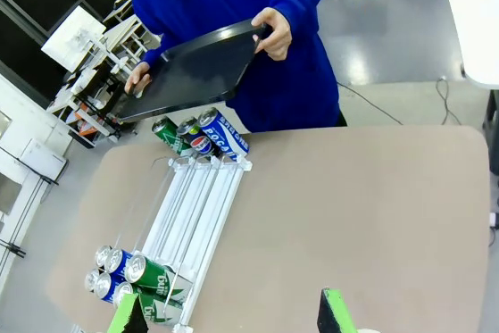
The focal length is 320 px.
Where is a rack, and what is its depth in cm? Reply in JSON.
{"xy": [185, 221], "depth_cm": 72.2}
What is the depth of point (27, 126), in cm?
363.5
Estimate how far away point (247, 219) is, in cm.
63.8
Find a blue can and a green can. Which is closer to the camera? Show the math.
Blue can: at (214, 125), depth ~ 64.9 cm
Green can: at (164, 128), depth ~ 74.3 cm
Depths: 64.9 < 74.3
Closer: blue can
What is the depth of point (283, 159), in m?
0.659
